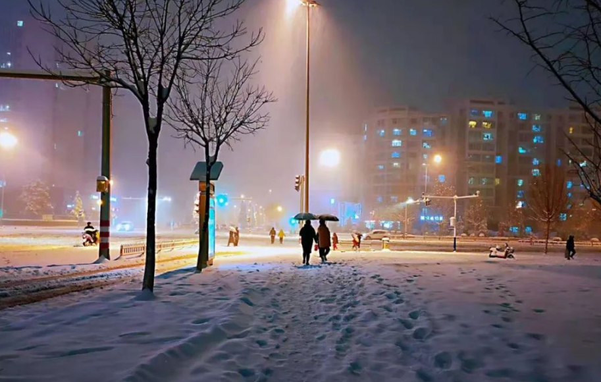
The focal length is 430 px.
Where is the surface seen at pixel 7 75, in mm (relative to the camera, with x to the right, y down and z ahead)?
(-11190, -4413, 16328)

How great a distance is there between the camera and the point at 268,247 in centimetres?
3338

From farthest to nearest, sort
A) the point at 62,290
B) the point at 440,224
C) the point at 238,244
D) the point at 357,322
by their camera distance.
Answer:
the point at 440,224 → the point at 238,244 → the point at 62,290 → the point at 357,322

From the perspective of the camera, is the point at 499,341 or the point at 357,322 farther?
the point at 357,322

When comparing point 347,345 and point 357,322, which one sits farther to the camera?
point 357,322

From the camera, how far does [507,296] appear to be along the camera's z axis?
822 centimetres

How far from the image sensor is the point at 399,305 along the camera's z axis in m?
7.88

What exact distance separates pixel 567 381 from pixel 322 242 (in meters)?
13.6

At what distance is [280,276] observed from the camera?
12.5 m

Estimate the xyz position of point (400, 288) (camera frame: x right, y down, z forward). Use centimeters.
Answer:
(224, 219, 955)

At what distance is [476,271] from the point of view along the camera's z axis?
12805 mm

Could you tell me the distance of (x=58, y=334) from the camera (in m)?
5.63

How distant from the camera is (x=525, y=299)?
7.91 m

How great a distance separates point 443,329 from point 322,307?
277cm

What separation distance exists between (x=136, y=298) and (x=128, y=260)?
37.4ft

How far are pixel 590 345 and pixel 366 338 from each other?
2753mm

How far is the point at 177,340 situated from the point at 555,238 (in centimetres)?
6309

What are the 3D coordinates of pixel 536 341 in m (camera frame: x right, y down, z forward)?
(3.01, 1.91, 5.44)

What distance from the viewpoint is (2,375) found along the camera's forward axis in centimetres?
412

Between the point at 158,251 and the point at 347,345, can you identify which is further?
the point at 158,251

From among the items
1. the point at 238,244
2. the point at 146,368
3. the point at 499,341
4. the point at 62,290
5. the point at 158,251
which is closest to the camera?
the point at 146,368

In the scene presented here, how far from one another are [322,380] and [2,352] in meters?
3.63

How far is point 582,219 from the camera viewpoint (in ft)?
225
